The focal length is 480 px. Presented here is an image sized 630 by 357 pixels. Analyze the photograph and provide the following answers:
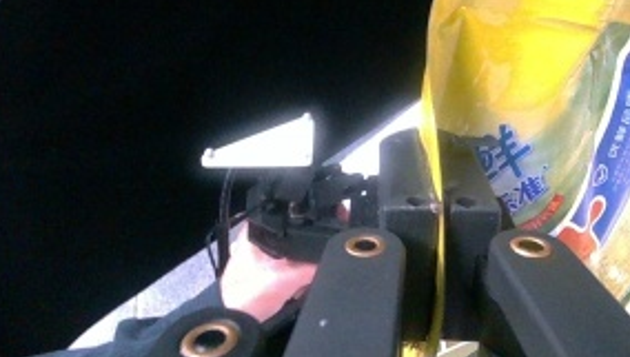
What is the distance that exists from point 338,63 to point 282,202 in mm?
930

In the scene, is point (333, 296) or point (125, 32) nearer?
point (333, 296)

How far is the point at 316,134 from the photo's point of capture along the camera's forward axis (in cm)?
36.1

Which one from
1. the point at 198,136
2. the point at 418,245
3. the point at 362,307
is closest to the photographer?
the point at 362,307

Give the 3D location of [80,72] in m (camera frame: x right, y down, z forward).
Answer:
(-0.490, -0.227, 1.064)

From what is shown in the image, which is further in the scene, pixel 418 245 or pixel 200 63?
pixel 200 63

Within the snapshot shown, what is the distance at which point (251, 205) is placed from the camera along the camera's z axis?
0.353 meters

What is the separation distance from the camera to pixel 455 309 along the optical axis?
0.274 feet

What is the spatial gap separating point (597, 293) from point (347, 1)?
3.884 feet

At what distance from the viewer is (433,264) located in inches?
3.26

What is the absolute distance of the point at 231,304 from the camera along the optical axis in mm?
383

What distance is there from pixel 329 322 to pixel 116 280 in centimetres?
144.7

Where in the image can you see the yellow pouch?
[555, 116]

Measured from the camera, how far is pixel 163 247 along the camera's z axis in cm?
137.2

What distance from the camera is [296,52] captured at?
118.3cm

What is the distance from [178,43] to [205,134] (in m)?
0.237

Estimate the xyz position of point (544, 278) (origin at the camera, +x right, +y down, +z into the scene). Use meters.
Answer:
(0.031, 0.014, 0.063)

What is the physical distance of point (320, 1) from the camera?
1.133m
